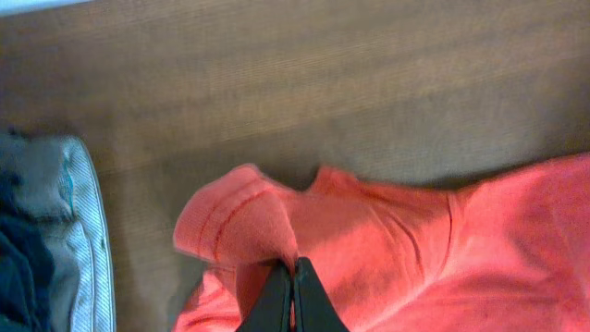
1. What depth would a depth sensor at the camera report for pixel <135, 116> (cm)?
25.4 centimeters.
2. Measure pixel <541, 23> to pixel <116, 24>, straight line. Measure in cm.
39.7 centimeters.
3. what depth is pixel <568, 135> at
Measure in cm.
28.4 centimeters.
